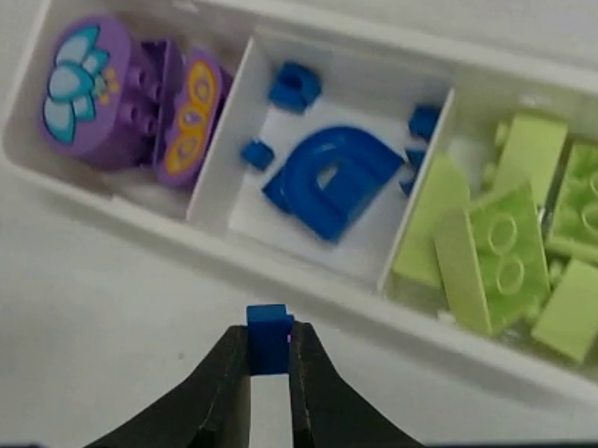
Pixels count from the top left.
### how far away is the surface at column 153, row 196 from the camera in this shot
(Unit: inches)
It's 12.0 inches away.

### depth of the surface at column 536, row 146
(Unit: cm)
The camera is 21.9 centimetres from the surface at column 536, row 146.

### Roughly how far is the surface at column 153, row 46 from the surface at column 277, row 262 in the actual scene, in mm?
Roughly 135 millimetres.

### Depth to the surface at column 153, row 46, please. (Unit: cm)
It's about 28.8 centimetres away.

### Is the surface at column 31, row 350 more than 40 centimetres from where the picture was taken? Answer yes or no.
no

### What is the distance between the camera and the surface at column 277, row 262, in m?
It's 0.216 metres away.

